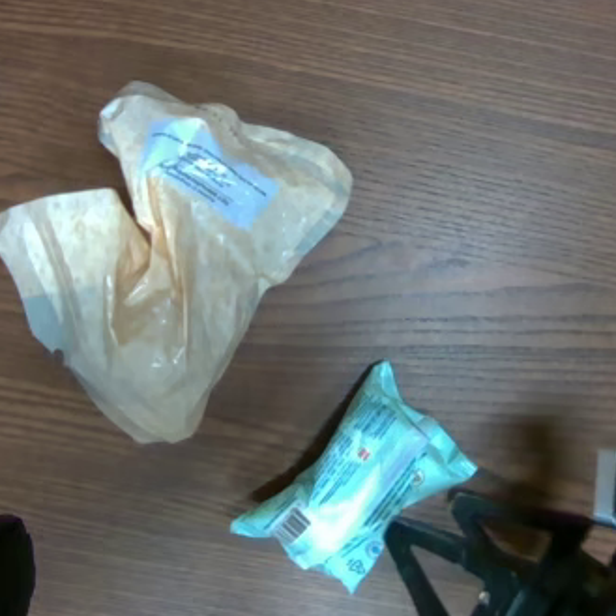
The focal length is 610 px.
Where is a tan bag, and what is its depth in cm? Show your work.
Pixel: (141, 300)
Edges: (67, 365), (237, 116)
Span in pixels = √((237 - 67)² + (365 - 116)²) = 301 px
True span ≈ 16.1 cm
Distance = focal length × true span / span in pixels = 610 × 16.1 / 301 = 32.6 cm
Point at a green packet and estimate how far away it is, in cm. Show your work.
Pixel: (394, 459)
Edges: (296, 561), (426, 417)
Span in pixels = √((426 - 296)² + (561 - 417)²) = 194 px
True span ≈ 11.2 cm
Distance = focal length × true span / span in pixels = 610 × 11.2 / 194 = 35.2 cm
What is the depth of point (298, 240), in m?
0.340
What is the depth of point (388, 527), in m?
0.324
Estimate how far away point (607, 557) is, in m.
0.376
